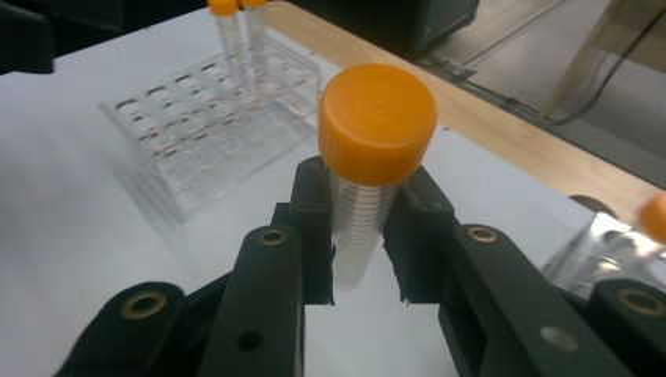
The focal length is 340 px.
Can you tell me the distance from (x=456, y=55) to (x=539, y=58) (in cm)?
44.9

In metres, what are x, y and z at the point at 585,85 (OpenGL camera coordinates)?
(1.169, 0.479, -1.559)

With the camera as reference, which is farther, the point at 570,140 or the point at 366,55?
the point at 570,140

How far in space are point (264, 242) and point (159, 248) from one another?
0.223 metres

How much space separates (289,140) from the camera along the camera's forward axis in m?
0.329

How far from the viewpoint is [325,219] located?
0.074 metres

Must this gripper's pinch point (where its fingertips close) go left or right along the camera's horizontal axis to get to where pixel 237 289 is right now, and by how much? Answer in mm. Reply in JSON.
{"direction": "left", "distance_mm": 25}

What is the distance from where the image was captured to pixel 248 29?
0.286 m

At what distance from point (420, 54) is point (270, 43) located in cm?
154.2

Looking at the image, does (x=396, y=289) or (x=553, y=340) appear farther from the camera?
(x=396, y=289)

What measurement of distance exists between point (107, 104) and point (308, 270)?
24.9 centimetres

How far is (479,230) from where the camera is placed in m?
0.076

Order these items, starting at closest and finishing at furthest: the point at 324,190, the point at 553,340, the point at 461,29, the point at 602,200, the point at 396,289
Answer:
the point at 553,340 → the point at 324,190 → the point at 396,289 → the point at 602,200 → the point at 461,29

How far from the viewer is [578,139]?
4.510 ft

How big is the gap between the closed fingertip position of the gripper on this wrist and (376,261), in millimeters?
151

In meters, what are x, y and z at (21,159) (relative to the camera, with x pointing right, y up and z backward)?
(-0.281, 0.027, -0.306)

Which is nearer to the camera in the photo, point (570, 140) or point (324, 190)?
point (324, 190)

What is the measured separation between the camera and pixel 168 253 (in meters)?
0.254

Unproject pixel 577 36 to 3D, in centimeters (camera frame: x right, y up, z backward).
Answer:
(142.9, 88.9, -196.8)

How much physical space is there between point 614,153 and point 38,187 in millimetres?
1722

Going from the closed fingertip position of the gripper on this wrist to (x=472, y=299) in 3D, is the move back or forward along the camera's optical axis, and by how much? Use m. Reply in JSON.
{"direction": "back", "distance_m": 0.049}

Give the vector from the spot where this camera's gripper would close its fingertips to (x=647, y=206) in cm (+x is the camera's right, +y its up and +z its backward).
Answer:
(12.0, 0.1, -2.6)

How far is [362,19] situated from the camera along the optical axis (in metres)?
1.503

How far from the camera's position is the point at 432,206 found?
76mm

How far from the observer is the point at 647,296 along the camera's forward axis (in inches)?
2.35

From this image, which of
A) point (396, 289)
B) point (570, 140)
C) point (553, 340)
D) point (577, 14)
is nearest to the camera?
point (553, 340)
